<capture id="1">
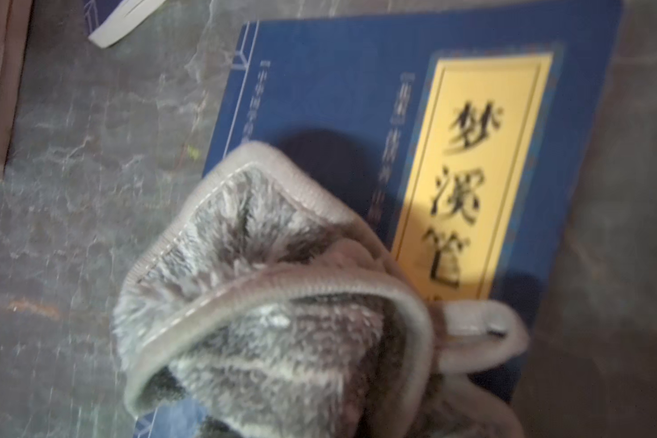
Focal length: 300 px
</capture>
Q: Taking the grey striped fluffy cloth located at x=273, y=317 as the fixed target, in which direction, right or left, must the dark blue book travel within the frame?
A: Left
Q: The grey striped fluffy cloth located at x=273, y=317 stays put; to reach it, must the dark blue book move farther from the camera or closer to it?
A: Closer
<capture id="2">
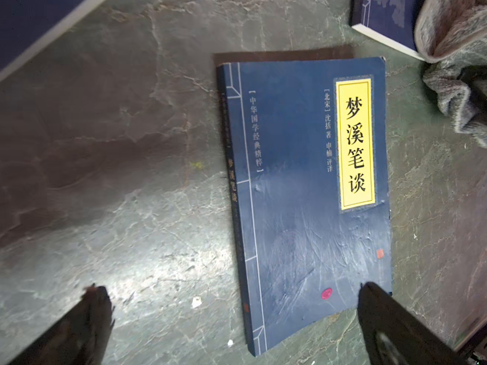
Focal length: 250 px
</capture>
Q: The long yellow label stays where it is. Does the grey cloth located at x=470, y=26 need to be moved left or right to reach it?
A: Left
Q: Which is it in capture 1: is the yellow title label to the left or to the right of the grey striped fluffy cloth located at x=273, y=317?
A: Right
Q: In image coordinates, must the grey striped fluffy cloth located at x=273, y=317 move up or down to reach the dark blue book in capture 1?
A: Up
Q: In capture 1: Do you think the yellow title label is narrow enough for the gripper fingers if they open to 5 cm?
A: Yes
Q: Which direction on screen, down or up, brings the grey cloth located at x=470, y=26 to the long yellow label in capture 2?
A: Down
